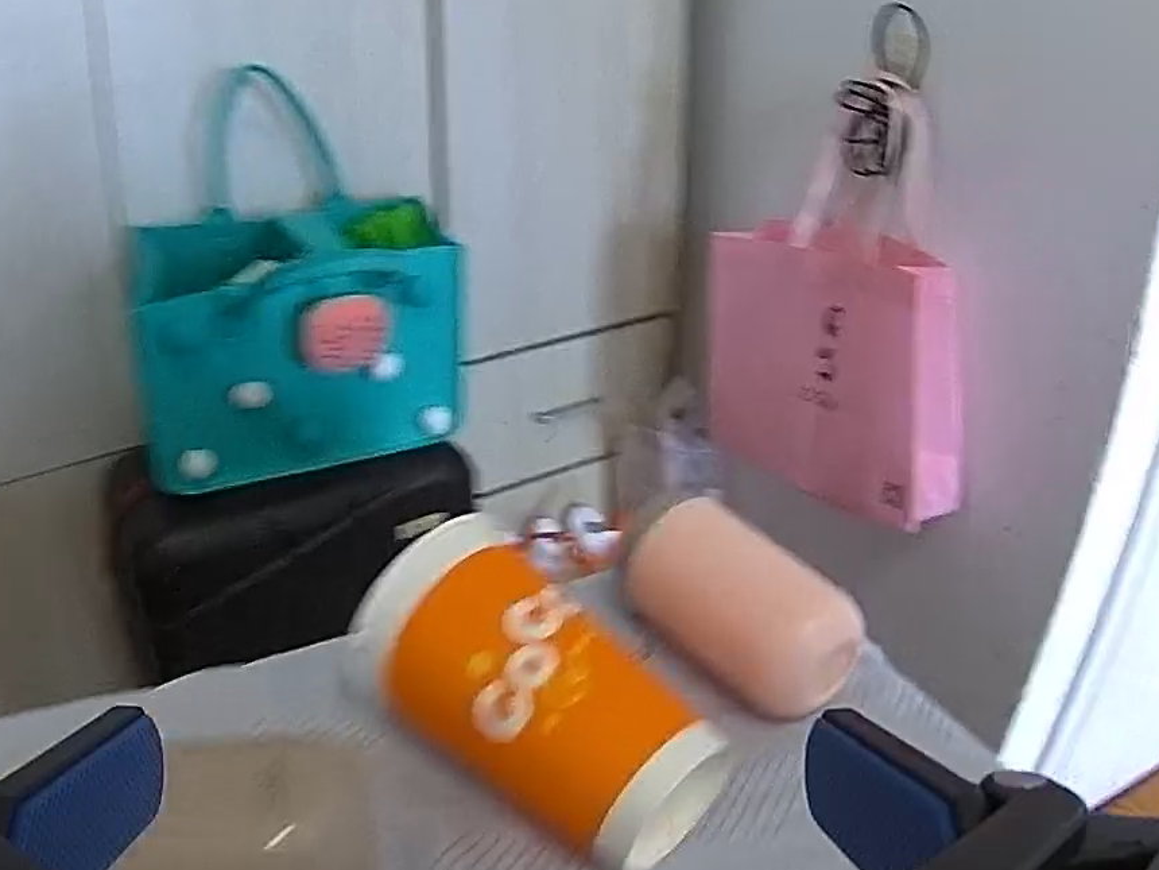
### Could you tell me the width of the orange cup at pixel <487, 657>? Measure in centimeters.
7.1 centimeters

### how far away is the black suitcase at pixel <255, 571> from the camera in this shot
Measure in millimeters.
891 millimeters

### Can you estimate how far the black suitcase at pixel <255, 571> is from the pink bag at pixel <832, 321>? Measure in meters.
0.616 meters

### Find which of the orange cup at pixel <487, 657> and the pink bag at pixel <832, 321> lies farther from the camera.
The pink bag

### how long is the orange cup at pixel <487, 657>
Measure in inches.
5.9 inches

